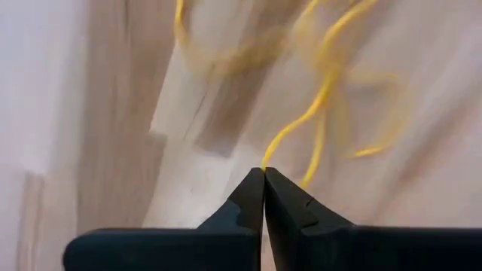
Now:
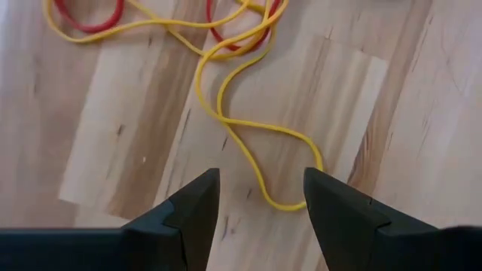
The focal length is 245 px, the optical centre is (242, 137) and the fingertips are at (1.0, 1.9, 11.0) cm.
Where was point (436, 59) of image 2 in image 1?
out of view
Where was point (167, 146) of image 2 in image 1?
[258, 88]
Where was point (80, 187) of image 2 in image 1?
[171, 118]
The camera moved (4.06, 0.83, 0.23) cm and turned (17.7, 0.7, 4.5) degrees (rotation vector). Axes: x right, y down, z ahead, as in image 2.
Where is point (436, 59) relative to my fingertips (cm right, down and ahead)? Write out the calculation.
In image 1: out of view, so can't triangulate
Estimated depth ≈ 11.9 cm
Right of the camera ≈ 9.6 cm
Down from the camera ≈ -3.8 cm
Offset = (right, down, depth) - fingertips = (9.6, -3.8, 11.9) - (1.0, 1.9, 11.0) = (8.6, -5.7, 0.9) cm
Between the fingers? no
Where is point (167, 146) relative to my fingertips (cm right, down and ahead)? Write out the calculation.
In image 1: (258, 88)
Lens distortion: small
With the camera's turn undone = (258, 88) rotated by (-17.7, -0.7, -4.5) degrees = (254, 163)
Disparity in x = 254 - 167 = 87 px
Pixels from centre = 254 - 242 = 12 px
Depth = (focal length · move right - pixels from centre · move ahead) / disparity = (245 · 4.06 - 12 · 0.23) / 87 = (994.7 - 2.76) / 87 = 991.94 / 87 = 11.4 cm
Right of the camera = (x - centre x) · depth / focal length = (167 - 242) · 11.4 / 245 = -3.5 cm
Down from the camera = (y - centre y) · depth / focal length = (146 - 137) · 11.4 / 245 = 0.4 cm
Offset = (right, down, depth) - fingertips = (-3.5, 0.4, 11.4) - (1.0, 1.9, 11.0) = (-4.5, -1.5, 0.4) cm
Between the fingers? maybe
